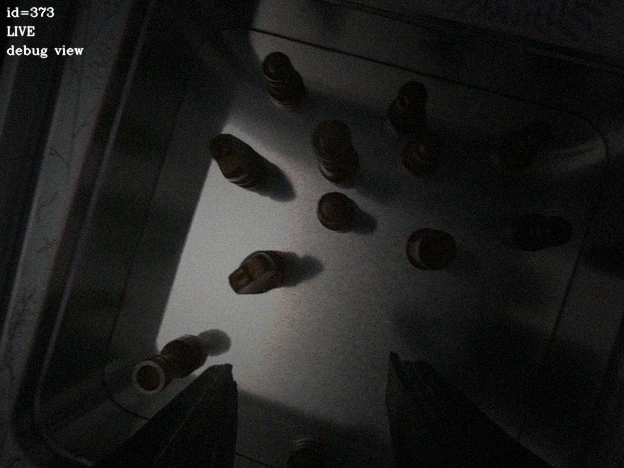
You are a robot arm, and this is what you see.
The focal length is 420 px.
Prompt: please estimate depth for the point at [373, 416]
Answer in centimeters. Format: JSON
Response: {"result_cm": 18.0}

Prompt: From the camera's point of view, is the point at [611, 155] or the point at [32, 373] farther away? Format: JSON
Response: {"result": "point at [611, 155]"}

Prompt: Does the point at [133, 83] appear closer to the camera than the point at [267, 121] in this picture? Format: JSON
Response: {"result": true}

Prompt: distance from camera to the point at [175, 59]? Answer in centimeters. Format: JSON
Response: {"result_cm": 17.2}

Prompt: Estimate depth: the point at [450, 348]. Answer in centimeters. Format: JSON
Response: {"result_cm": 17.5}

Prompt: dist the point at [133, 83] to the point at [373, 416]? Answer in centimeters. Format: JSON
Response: {"result_cm": 16.4}

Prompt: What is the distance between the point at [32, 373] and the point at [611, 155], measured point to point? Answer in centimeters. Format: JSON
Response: {"result_cm": 23.1}

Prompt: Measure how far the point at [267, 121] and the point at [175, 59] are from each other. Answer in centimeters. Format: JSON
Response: {"result_cm": 4.5}

